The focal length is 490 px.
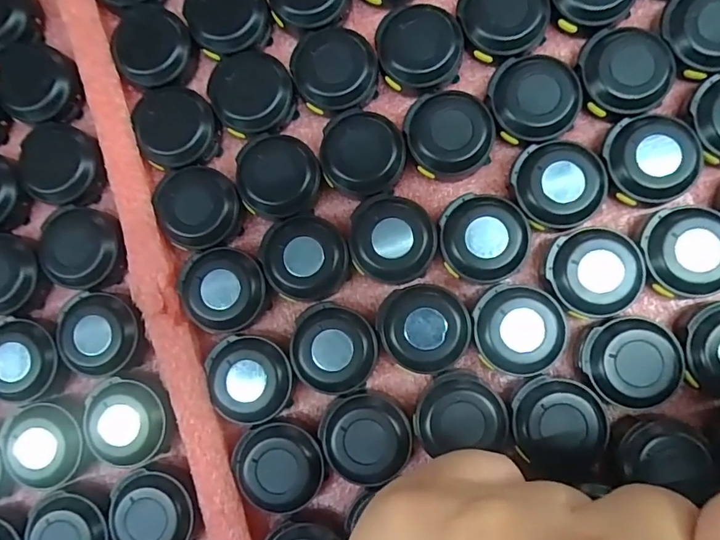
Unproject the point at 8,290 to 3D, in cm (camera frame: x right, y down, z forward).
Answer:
(-12.2, 0.7, 17.0)

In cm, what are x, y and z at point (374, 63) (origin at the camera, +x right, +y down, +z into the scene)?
(0.5, -7.2, 17.2)

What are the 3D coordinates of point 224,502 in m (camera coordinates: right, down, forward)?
(-0.045, 0.076, 0.162)

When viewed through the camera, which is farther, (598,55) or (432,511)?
(598,55)

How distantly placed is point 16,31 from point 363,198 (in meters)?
0.14

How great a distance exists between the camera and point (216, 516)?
161 millimetres

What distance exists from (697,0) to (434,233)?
114 mm

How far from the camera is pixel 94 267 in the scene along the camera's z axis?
170mm

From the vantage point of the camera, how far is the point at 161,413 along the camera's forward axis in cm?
16.8

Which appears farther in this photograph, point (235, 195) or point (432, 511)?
point (235, 195)

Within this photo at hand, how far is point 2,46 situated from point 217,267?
0.12 meters

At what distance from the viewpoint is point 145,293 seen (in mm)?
170

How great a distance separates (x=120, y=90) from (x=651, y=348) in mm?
200

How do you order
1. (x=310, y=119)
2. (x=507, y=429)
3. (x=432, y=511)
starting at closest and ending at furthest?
(x=432, y=511) → (x=507, y=429) → (x=310, y=119)

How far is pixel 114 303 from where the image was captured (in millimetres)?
171

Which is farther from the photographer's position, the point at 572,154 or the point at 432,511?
the point at 572,154

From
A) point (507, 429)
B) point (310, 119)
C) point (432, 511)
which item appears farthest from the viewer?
point (310, 119)

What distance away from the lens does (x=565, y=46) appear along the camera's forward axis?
0.17 m

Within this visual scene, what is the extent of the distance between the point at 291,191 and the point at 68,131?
86 millimetres

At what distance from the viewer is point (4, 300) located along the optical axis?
0.561ft

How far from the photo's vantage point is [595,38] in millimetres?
165

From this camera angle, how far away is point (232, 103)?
6.80 inches
